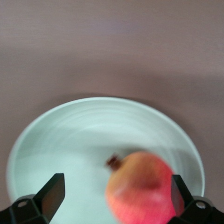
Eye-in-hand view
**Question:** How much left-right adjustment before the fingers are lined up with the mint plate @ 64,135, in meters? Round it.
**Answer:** 0.07 meters to the left or so.

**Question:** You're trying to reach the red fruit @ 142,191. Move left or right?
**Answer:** Right for the red fruit @ 142,191.

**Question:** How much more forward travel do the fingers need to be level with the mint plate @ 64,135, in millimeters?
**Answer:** It's 54 millimeters.

